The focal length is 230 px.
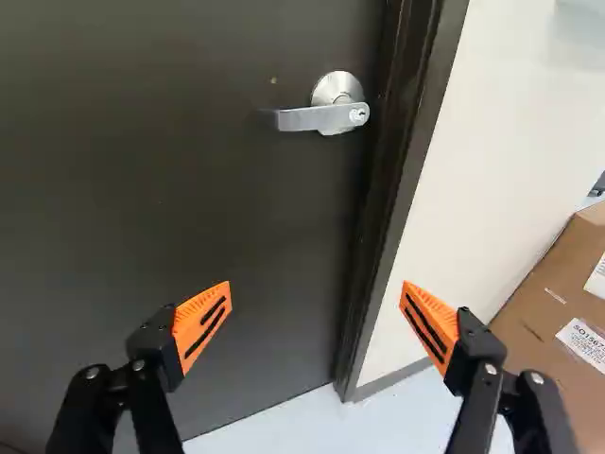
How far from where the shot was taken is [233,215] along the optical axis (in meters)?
0.36

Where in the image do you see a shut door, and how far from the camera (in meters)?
(170, 189), 0.312 meters

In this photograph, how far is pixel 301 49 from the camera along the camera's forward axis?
282mm

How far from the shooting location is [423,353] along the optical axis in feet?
2.78

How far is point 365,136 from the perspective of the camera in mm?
372

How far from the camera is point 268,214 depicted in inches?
15.17

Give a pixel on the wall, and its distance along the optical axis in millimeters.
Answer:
[491,170], 408 millimeters

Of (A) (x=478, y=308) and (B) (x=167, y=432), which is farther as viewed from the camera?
(A) (x=478, y=308)

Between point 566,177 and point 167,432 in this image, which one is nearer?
point 167,432

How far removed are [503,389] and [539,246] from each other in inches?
33.57

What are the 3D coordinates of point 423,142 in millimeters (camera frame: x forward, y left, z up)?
(321, -163, 136)

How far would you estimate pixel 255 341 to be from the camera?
541 millimetres

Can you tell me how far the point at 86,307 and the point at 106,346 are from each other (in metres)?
0.10

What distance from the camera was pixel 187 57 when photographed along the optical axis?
25.0 cm

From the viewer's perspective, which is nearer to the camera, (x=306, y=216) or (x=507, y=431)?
(x=306, y=216)

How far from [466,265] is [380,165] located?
15.83 inches

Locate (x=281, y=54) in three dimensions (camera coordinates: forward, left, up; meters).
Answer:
(0.278, 0.035, 0.227)

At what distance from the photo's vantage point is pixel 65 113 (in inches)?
9.36

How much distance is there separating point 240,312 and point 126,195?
29.4cm
